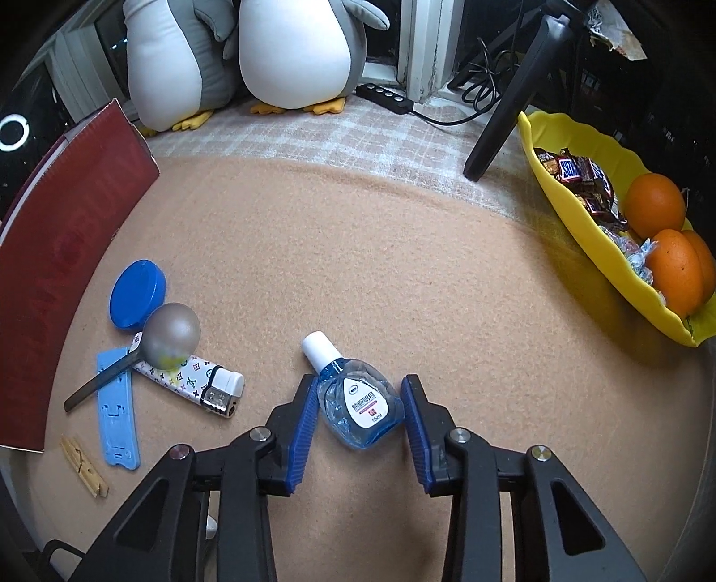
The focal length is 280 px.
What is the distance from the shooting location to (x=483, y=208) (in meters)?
0.167

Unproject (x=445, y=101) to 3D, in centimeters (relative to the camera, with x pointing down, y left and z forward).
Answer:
(-22.4, -9.1, 22.3)

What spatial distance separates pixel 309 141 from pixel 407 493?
253mm

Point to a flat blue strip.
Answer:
(117, 414)

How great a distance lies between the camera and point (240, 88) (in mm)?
231

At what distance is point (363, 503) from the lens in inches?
4.15

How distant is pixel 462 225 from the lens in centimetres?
16.1

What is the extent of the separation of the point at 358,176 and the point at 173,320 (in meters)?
0.150

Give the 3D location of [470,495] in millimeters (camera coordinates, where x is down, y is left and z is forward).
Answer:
(45, -27, 52)

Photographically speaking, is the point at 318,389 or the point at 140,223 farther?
the point at 140,223

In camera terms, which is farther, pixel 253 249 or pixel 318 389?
pixel 253 249

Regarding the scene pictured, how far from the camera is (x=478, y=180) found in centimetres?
17.8

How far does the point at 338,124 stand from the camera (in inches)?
8.17

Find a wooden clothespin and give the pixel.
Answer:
(84, 466)

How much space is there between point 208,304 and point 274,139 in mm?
162

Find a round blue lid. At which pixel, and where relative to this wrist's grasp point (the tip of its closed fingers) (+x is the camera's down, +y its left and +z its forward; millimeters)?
[138, 293], offset (-47, 142, 4)

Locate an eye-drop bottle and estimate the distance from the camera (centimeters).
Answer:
[360,405], 10.6 centimeters

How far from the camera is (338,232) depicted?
6.26 inches

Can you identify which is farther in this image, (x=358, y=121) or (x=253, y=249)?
(x=358, y=121)

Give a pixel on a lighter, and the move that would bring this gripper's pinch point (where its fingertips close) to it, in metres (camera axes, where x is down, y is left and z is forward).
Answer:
[193,378], offset (-0.003, 0.085, -0.012)

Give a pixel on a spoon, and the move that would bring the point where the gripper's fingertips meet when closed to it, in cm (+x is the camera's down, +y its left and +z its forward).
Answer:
[152, 345], offset (-1.8, 11.5, -1.0)

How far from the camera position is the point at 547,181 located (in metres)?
0.124

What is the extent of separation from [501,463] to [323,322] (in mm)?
103
